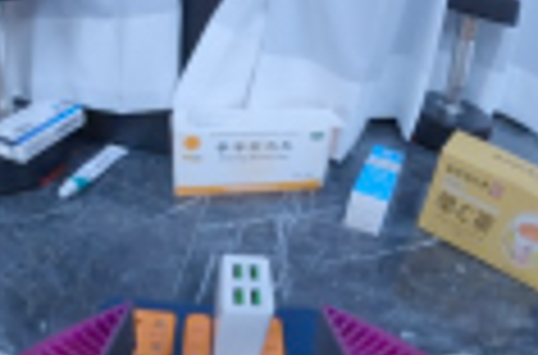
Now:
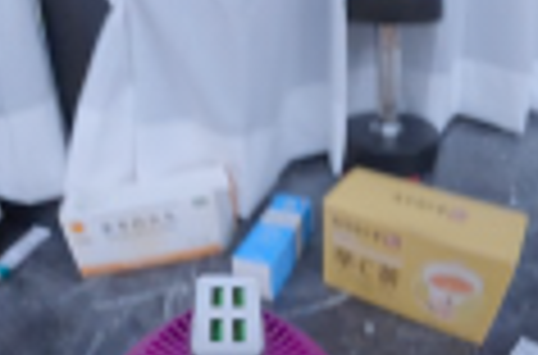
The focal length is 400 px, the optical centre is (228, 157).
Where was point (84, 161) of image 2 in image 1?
[202, 78]
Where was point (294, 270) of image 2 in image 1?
[390, 213]
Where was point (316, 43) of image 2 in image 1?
[415, 18]
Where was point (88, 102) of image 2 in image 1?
[222, 19]
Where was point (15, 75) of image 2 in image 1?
out of view
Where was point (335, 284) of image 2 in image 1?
[428, 228]
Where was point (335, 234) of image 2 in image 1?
[444, 180]
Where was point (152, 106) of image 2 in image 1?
[280, 39]
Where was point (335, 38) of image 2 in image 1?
[433, 19]
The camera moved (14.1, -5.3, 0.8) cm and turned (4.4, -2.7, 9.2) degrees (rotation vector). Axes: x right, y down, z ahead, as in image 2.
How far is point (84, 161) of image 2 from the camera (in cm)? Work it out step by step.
Match in image 1: (202, 78)
Lens distortion: too large to triangulate
Depth ≈ 43.0 cm
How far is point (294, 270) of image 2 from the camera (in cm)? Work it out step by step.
Match in image 1: (390, 213)
Lens distortion: too large to triangulate
Depth ≈ 39.4 cm
